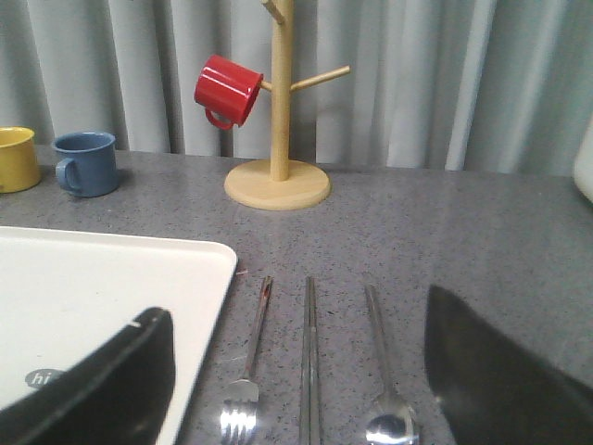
Operator: Ignoring the half of the frame that the part of the tray seen at (72, 286) is missing from, which half remains to look at, right or left? Answer in JSON.
Robot: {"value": "left"}
Operator: If a caption for this image read 'the silver fork seen at (242, 396) is on the right, the spoon seen at (392, 425) is on the left', would the caption contain an error? Answer in JSON.
Robot: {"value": "yes"}
Operator: If the spoon seen at (392, 425) and the silver fork seen at (242, 396) exchange spots in this image, where does the silver fork seen at (242, 396) sit relative to the spoon seen at (392, 425), left or right? Answer in JSON.
Robot: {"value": "right"}
